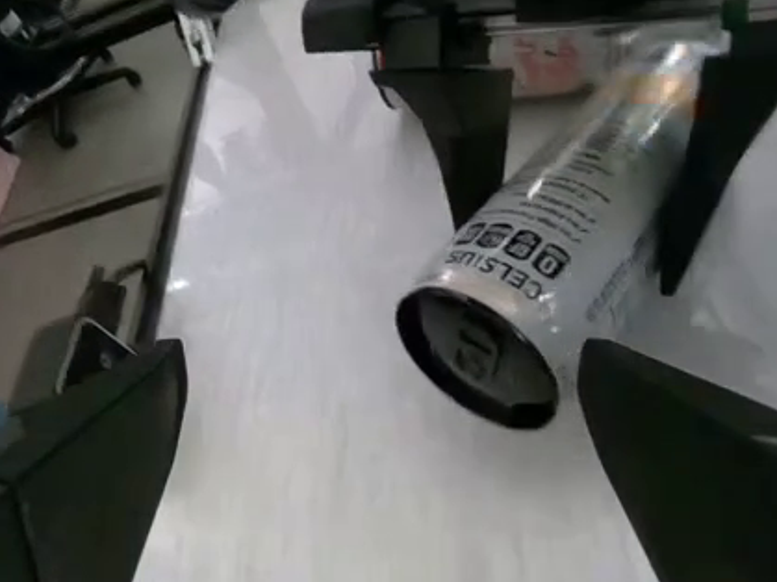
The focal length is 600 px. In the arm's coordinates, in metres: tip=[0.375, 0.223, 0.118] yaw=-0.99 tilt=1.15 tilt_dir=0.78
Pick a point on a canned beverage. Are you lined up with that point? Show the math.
Canned beverage: pixel (538, 275)
Going straight down, the gripper lands at: (514, 569)
Error right in the image: about 0.032 m
Error up in the image: about 0.050 m
Image right, in the arm's axes = (cos(yaw), sin(yaw)) = (cos(-0.99), sin(-0.99)) = (0.549, -0.836)
Image up, in the arm's axes = (-sin(yaw), cos(yaw)) = (0.836, 0.549)
Move = error right * image right + error up * image up = 0.032 * (0.549, -0.836) + 0.050 * (0.836, 0.549) = (0.059, 0.001) m
Target = tip + move = (0.375, 0.223) + (0.059, 0.001) = (0.434, 0.224) m
Distance to move = sqrt(0.059^2 + 0.001^2) = 0.059 m
Lined up (within 0.02 m)? 0.059 >= 0.02, so no
